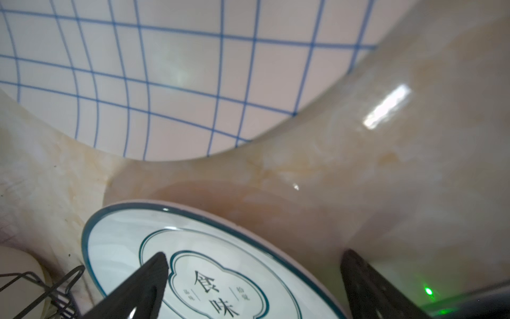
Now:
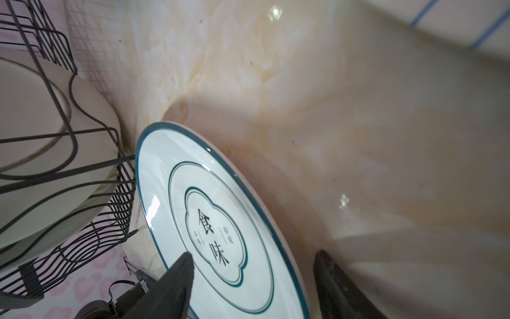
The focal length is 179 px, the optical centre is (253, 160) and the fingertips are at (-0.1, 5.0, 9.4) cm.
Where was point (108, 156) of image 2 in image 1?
[36, 298]
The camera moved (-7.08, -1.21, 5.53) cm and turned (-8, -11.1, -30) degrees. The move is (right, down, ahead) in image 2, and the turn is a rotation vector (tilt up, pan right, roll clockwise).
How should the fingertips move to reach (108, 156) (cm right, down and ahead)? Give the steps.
In image 1: (36, 298)
Lens distortion: small, but non-square pixels can throw off triangulation
Depth by eye ≈ 20.4 cm
Right of the camera = (x - centre x) * depth / focal length = (108 - 253) * 20.4 / 179 = -16.5 cm
Down from the camera = (y - centre y) * depth / focal length = (156 - 160) * 20.4 / 179 = -0.5 cm
Offset = (right, down, depth) - fingertips = (-16.5, -0.5, 20.4) - (-0.1, 5.0, 9.4) = (-16.4, -5.5, 11.0) cm
Is that point where the fingertips would close? no
